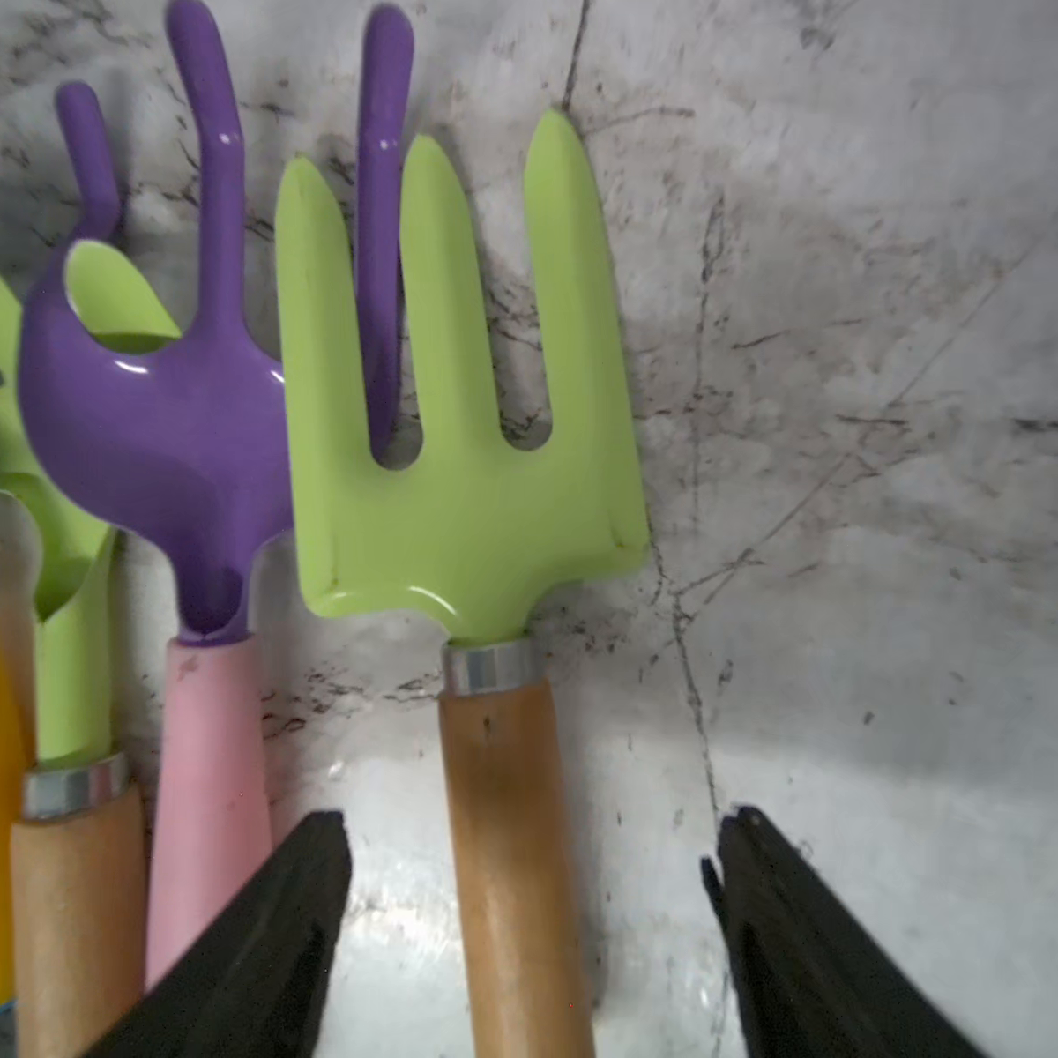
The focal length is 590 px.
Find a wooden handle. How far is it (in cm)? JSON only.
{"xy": [527, 986], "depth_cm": 10.7}
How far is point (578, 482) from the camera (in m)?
0.12
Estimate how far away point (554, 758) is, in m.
0.11
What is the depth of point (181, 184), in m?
0.14
